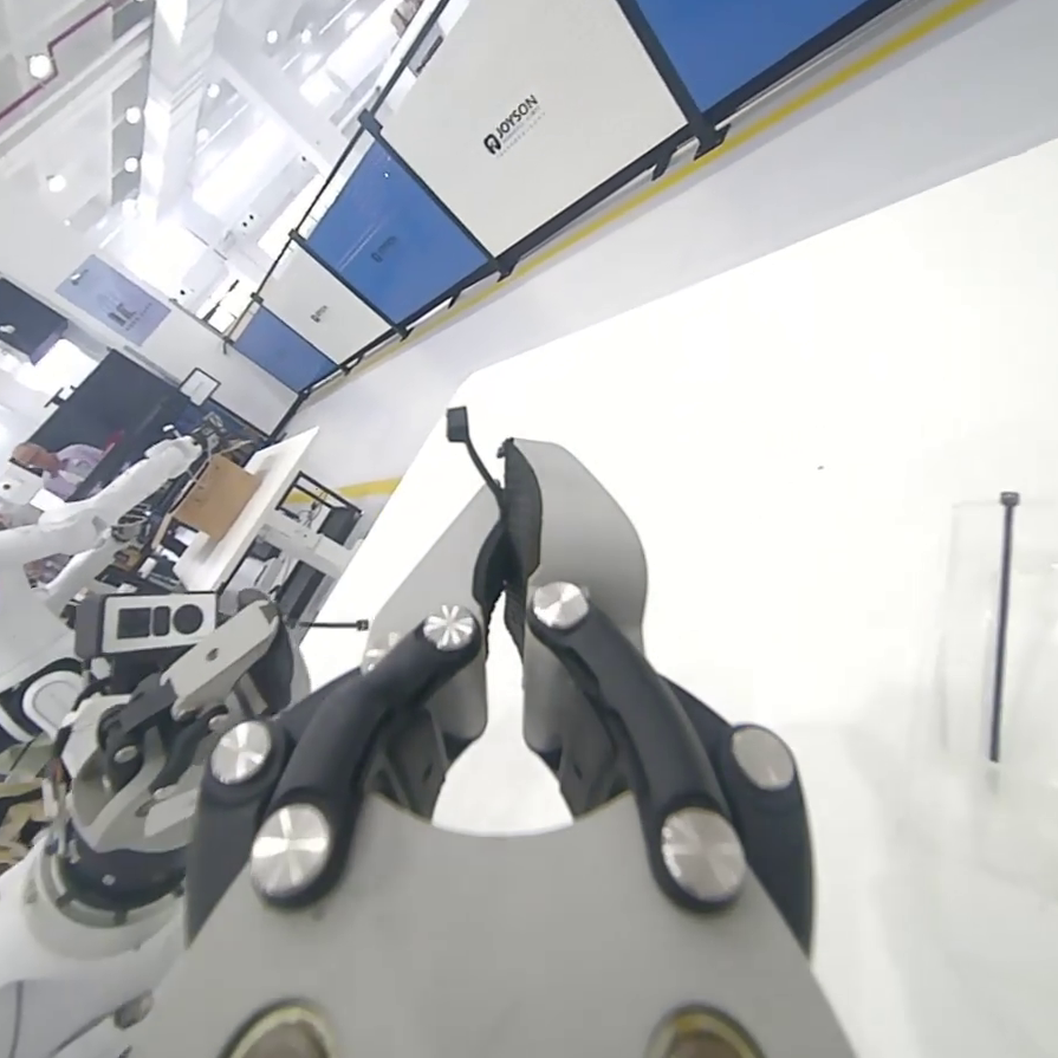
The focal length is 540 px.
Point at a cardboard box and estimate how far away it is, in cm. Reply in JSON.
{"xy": [215, 500], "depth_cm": 161.1}
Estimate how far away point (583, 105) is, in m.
2.272
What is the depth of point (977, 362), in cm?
26.4
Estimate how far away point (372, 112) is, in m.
2.723
